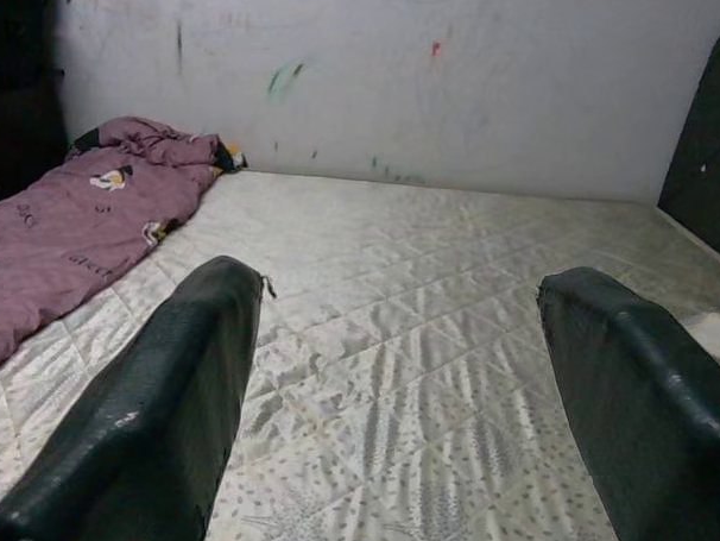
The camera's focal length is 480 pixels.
farther of the spot at pixel 294,282 and the spot at pixel 273,333 = the spot at pixel 294,282
depth of the spot at pixel 396,209 = 1.3 meters
camera-nearest of the spot at pixel 402,239 and the spot at pixel 235,37 = the spot at pixel 402,239
the spot at pixel 138,137 range from camera = 1.4 meters
distance from camera to the spot at pixel 52,0 = 1.3 meters
Distance (the spot at pixel 52,0, the spot at pixel 294,282) = 1.1 meters
